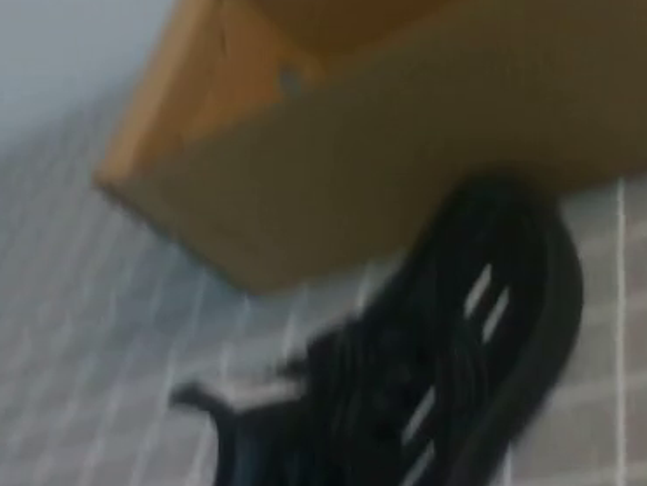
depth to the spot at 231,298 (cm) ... 61.0
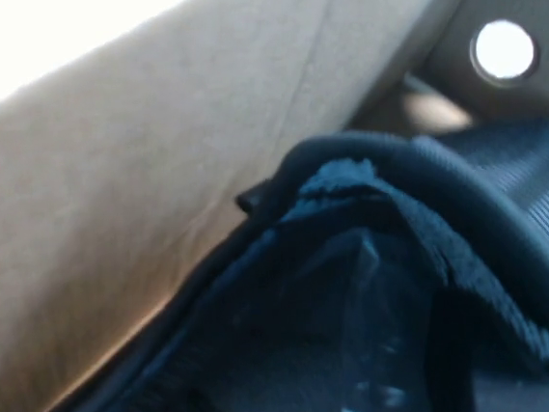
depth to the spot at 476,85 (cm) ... 25.7
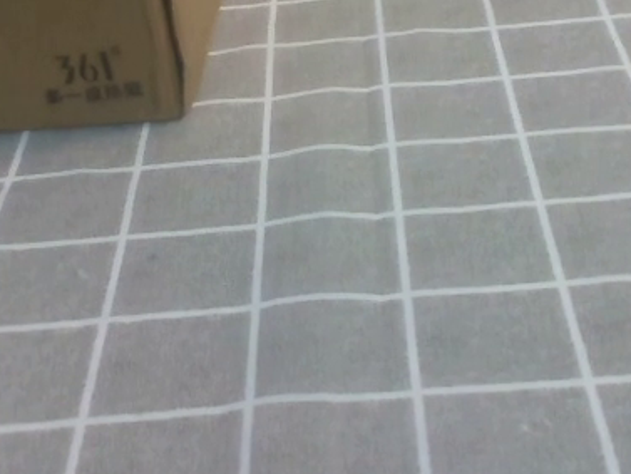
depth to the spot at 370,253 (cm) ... 33.6
